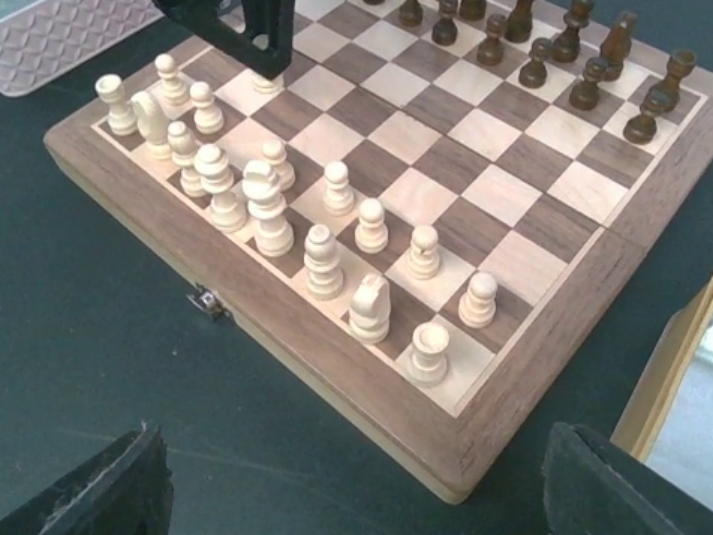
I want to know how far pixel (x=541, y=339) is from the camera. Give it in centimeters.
About 25.0 centimeters

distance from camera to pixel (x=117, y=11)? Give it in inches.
About 15.2 inches

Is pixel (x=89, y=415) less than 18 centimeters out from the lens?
No

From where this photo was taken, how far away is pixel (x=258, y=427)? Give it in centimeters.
About 25.5 centimeters

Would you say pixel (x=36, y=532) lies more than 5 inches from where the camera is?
No

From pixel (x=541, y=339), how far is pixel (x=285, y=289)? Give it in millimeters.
About 113 millimeters

